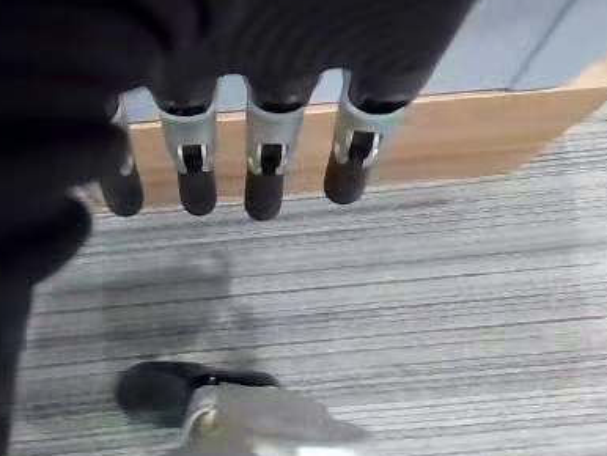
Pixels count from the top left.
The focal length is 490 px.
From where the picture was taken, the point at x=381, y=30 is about 9.7 cm away.
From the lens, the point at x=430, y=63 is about 12.0 cm away.
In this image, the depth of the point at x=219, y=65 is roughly 9.9 cm.
